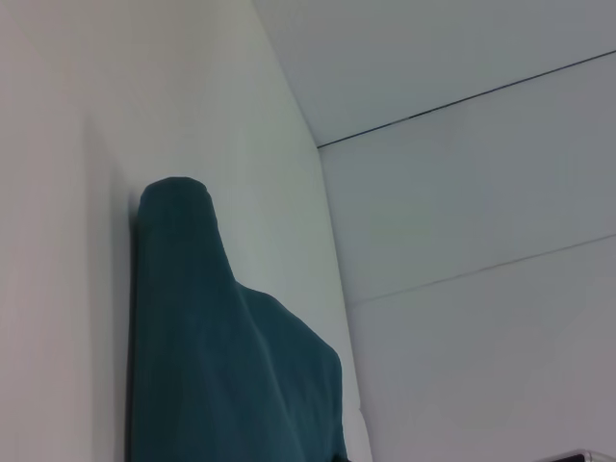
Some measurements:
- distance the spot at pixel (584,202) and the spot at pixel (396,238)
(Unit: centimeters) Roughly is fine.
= 30
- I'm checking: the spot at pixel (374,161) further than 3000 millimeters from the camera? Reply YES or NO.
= NO
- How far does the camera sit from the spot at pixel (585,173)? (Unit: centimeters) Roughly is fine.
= 95
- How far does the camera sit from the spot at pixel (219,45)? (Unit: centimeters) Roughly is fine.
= 67
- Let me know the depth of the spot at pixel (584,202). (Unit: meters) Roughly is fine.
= 0.93
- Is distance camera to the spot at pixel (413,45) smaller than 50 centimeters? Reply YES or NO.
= NO
